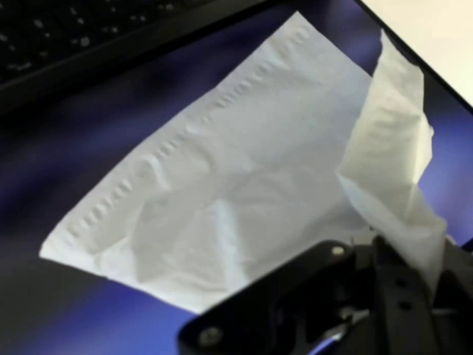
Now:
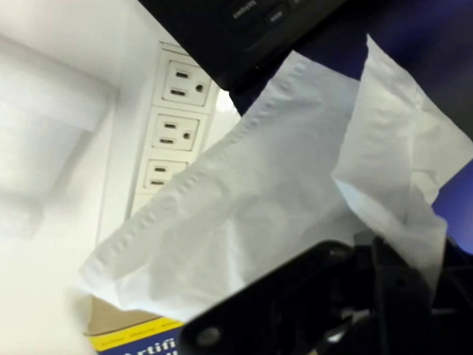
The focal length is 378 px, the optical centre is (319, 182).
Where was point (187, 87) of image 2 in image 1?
out of view
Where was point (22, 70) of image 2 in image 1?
out of view
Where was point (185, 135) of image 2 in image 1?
out of view
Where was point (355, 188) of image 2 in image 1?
moved
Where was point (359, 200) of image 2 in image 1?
moved
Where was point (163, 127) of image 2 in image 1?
out of view
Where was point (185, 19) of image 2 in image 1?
out of view
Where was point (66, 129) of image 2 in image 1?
out of view
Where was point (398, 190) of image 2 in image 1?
moved
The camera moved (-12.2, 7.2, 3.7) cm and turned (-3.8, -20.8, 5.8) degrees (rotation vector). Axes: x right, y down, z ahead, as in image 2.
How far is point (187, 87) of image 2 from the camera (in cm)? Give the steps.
Same point in image 1: out of view, so can't triangulate
Depth ≈ 24.5 cm
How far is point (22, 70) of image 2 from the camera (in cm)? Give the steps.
Same point in image 1: out of view, so can't triangulate
Depth ≈ 18.7 cm
